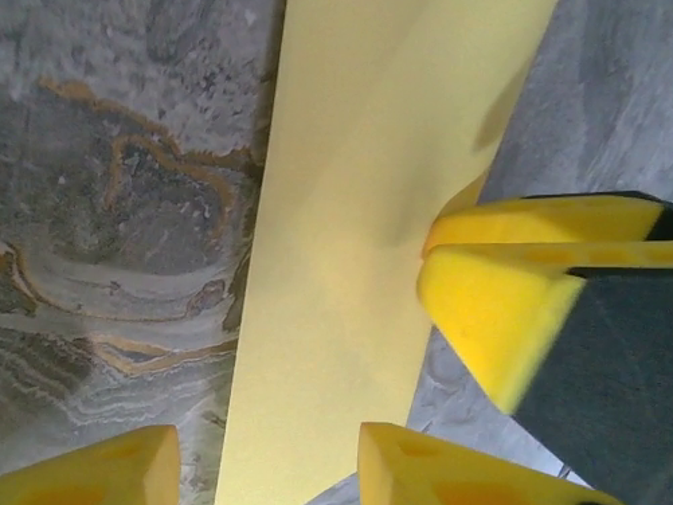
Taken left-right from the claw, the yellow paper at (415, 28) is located 0.034m to the right.
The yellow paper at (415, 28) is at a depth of 0.120m.
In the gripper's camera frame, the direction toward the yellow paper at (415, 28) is up.
